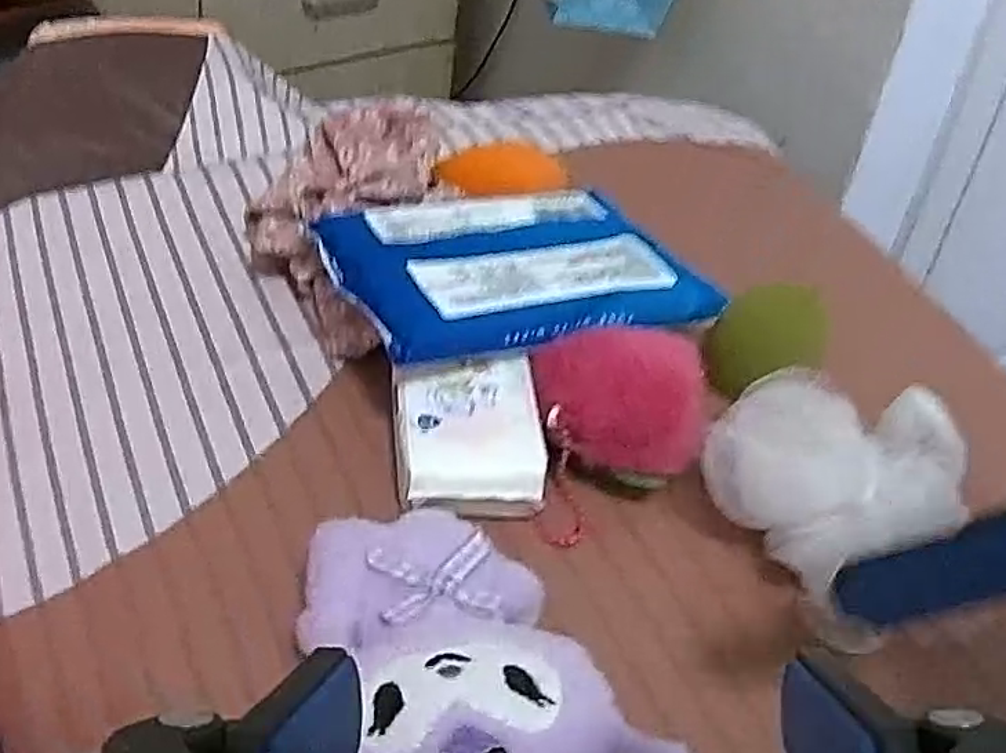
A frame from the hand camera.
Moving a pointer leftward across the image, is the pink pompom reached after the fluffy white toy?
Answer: yes
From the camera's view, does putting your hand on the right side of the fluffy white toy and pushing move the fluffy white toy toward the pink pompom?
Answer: yes
